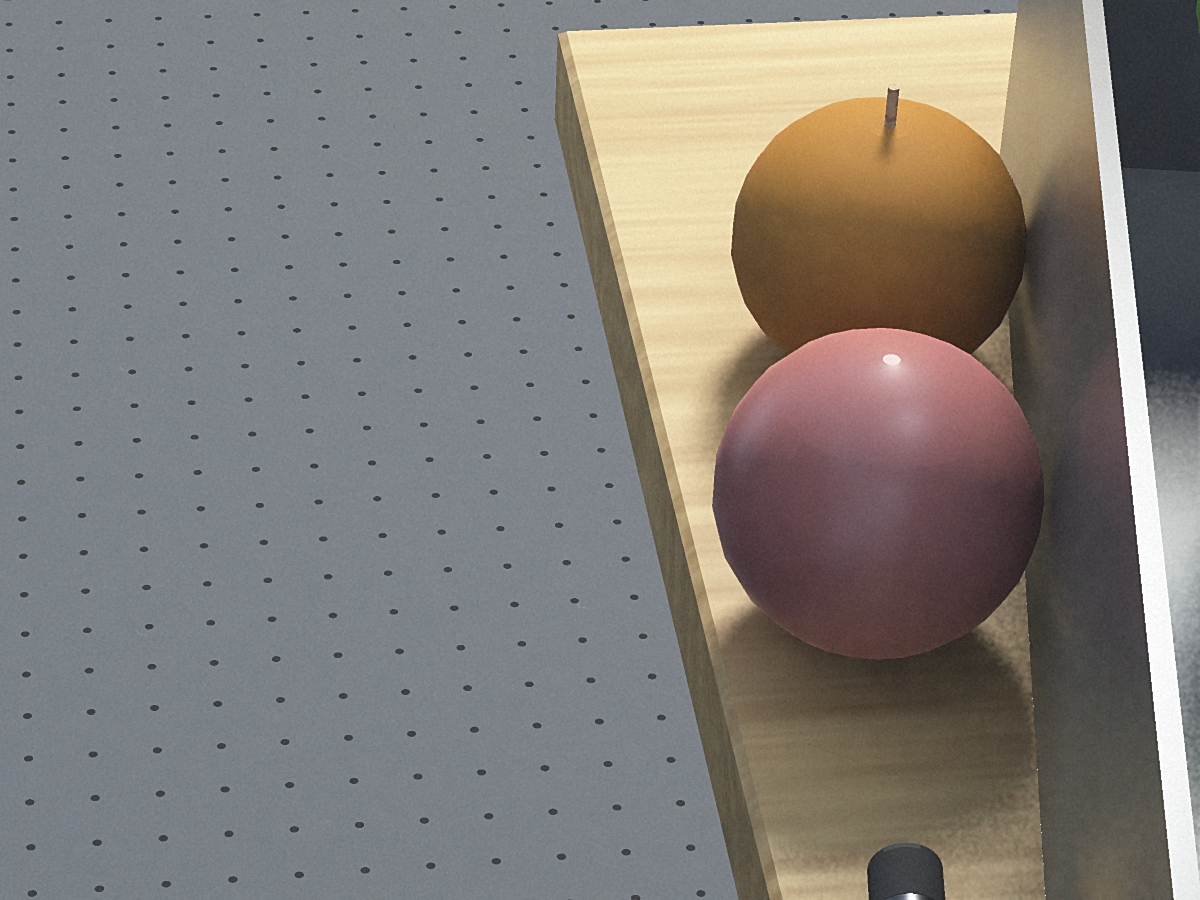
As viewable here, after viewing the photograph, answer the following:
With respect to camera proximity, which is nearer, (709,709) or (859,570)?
(859,570)

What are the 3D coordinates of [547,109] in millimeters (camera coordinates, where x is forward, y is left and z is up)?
(2215, 31, 201)

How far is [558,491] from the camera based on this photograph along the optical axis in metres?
1.927

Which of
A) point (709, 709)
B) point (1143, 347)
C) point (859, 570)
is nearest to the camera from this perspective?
point (859, 570)

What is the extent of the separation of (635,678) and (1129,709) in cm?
121.2

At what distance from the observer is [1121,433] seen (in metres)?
0.639

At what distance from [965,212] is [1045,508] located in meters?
0.081

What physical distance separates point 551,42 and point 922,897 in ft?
5.308

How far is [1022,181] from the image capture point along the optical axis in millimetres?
850

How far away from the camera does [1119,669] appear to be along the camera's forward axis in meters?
0.622

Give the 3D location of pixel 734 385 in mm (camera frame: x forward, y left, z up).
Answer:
(840, -30, 14)

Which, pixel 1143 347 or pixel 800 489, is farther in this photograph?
pixel 1143 347

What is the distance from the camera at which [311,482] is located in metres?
1.926

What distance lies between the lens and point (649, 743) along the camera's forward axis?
1778 millimetres

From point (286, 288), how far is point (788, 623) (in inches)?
52.60

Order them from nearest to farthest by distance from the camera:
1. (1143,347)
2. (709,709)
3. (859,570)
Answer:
(859,570)
(709,709)
(1143,347)

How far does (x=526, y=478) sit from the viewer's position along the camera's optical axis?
193.5 cm

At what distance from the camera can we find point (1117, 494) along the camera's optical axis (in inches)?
25.17

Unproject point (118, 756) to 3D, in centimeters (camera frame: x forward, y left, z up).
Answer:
(175.7, 22.5, -14.4)

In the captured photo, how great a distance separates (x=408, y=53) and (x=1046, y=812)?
158.0 cm

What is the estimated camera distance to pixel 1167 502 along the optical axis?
2.649ft

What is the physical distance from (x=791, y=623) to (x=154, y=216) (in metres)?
1.405

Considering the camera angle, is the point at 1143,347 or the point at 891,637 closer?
the point at 891,637
